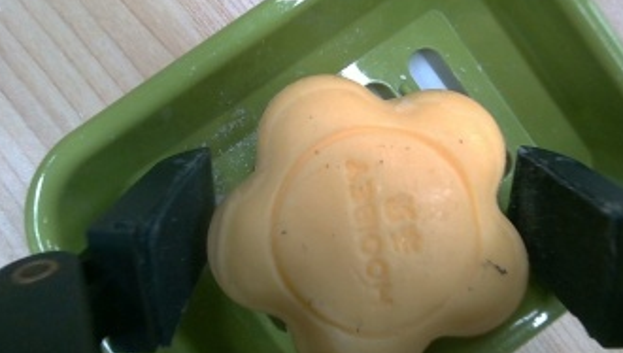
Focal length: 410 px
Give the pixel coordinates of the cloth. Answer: The camera can't see the cloth from here.
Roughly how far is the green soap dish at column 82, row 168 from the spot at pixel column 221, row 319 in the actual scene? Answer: About 48 millimetres.
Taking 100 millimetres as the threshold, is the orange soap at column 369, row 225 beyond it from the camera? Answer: nope
